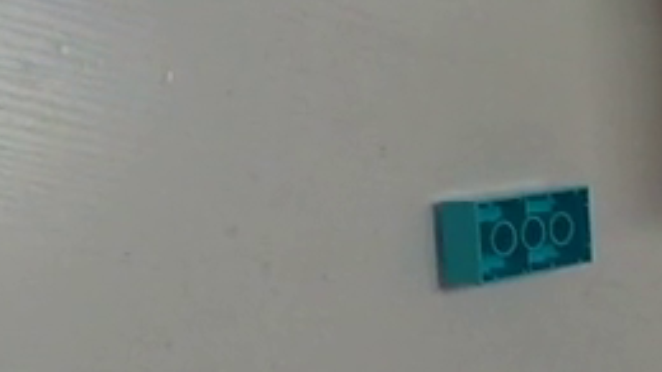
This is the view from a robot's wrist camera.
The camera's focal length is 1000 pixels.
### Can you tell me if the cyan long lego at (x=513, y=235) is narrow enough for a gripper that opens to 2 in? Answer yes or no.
yes

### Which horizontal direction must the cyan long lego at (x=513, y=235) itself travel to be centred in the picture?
left

